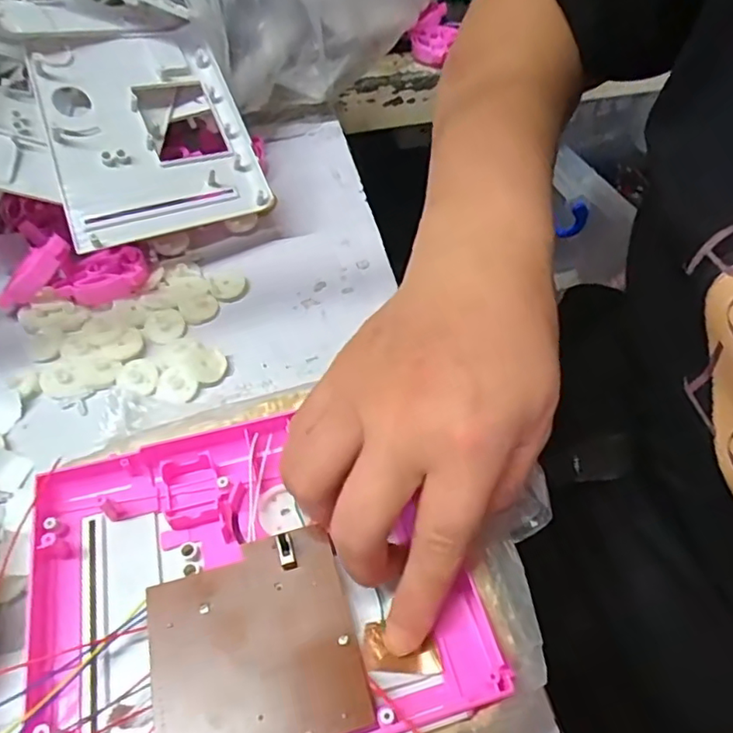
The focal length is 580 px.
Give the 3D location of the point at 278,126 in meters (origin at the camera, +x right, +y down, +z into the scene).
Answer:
(-0.074, -0.201, 0.489)

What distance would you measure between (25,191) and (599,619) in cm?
38.9

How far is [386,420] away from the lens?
20.2cm

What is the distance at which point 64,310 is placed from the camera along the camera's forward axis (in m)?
0.358

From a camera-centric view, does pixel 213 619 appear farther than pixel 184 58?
No

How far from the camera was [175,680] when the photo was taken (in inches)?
8.16

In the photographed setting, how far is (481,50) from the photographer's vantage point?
0.986 ft

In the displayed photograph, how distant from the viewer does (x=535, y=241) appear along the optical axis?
230 millimetres

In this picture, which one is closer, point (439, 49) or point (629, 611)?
point (629, 611)

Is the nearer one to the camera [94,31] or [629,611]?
[629,611]

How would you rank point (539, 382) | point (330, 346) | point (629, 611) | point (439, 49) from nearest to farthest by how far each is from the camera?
point (539, 382) < point (629, 611) < point (330, 346) < point (439, 49)

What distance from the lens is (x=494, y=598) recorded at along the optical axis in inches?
8.88

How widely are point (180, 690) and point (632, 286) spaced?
0.264m

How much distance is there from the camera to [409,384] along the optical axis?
0.673 ft

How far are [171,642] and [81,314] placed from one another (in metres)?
0.223

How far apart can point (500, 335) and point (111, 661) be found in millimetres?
188

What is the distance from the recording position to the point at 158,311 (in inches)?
14.01

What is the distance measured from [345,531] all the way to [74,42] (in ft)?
1.165

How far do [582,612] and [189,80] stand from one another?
15.99 inches

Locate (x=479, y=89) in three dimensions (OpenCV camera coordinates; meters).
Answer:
(0.055, -0.135, 0.283)

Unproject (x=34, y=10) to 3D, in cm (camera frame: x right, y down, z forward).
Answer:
(-20.5, -22.0, 36.2)

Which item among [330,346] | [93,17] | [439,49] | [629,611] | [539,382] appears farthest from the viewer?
[439,49]

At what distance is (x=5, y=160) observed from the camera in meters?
0.339
